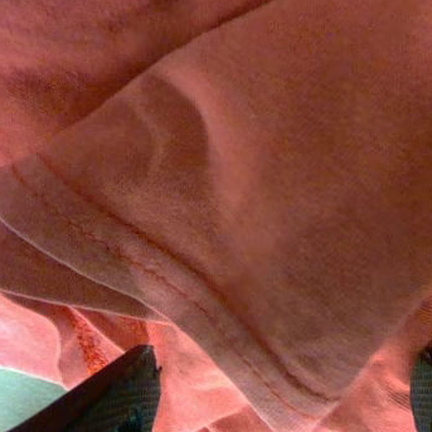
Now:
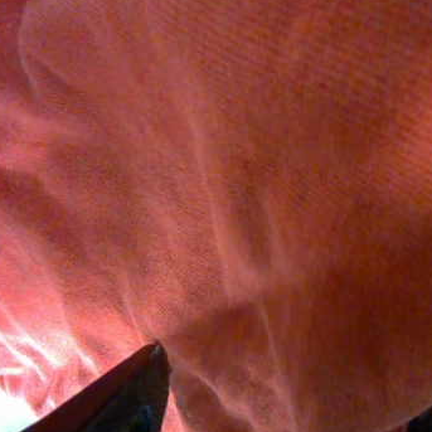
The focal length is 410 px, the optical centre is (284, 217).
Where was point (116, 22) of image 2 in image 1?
out of view
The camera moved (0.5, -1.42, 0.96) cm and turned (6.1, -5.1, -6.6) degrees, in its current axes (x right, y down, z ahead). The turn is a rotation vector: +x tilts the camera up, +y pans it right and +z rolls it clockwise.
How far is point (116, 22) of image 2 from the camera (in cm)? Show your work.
In image 1: out of view, so can't triangulate
Depth by eye ≈ 9.5 cm
